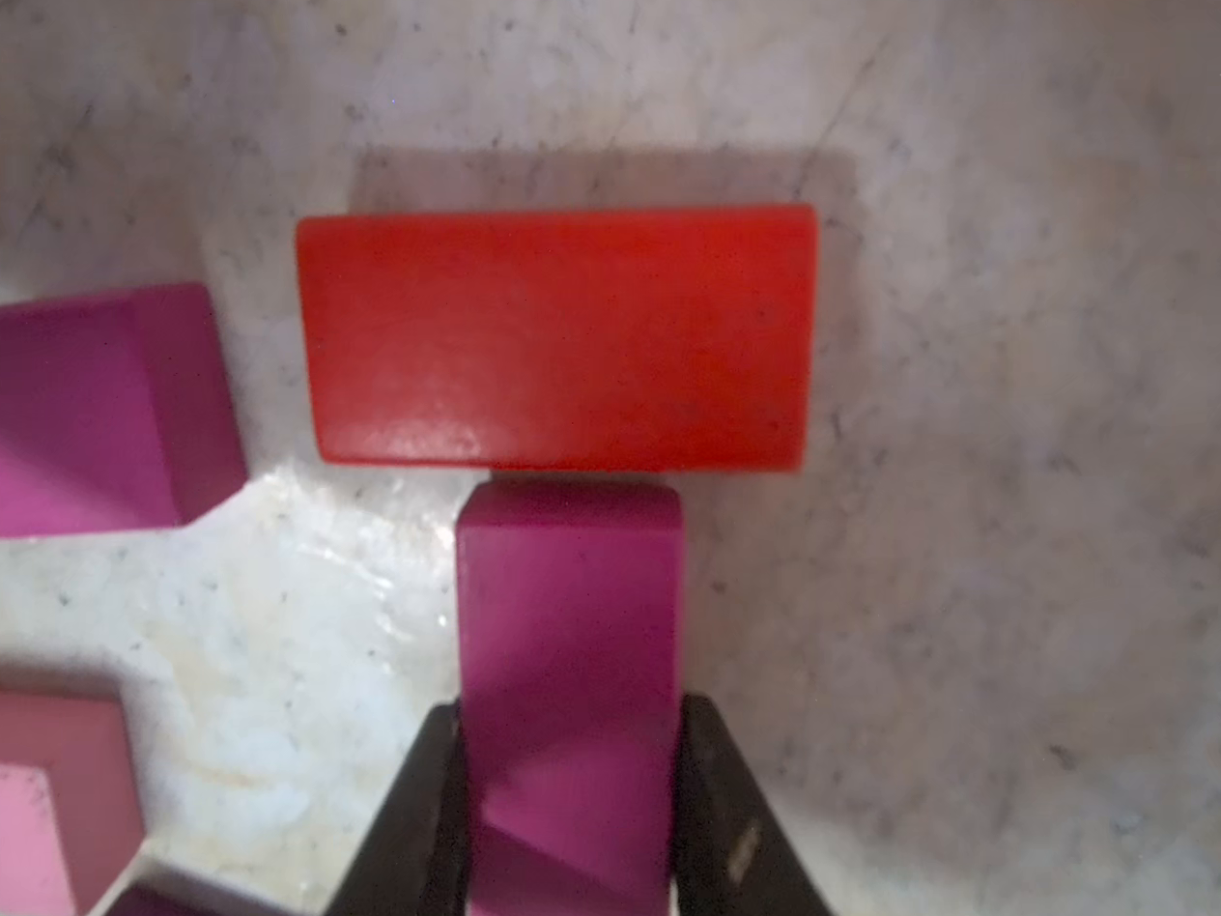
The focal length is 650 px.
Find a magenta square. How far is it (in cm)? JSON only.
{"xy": [84, 385], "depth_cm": 8.7}
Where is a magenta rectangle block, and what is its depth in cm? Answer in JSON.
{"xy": [567, 554], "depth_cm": 8.5}
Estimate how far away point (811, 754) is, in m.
0.101
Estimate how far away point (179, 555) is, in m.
0.109
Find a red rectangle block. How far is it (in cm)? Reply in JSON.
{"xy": [509, 340], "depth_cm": 8.4}
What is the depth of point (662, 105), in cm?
8.6
